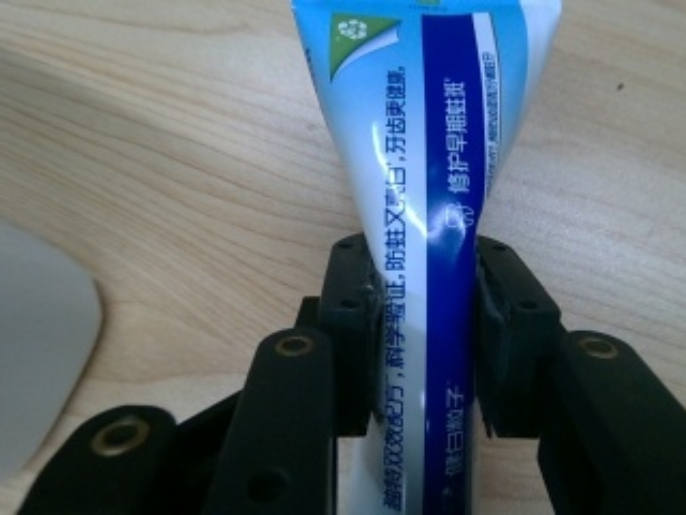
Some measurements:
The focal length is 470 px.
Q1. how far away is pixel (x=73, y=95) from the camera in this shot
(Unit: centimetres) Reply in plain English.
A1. The camera is separated from pixel (x=73, y=95) by 16.2 cm.

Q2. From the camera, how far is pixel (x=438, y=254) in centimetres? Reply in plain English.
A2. From the viewpoint of this photo, pixel (x=438, y=254) is 8.2 cm away.

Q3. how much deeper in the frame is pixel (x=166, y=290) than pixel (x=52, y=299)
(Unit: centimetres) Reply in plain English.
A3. Pixel (x=166, y=290) is farther from the camera than pixel (x=52, y=299) by 2.2 cm.

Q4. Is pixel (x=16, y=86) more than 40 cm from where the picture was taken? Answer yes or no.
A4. No

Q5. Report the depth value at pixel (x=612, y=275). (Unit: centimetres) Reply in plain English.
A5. As far as I can tell, pixel (x=612, y=275) is 12.7 cm from the camera.

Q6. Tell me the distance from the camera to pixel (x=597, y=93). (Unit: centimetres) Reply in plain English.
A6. As far as I can tell, pixel (x=597, y=93) is 13.5 cm from the camera.

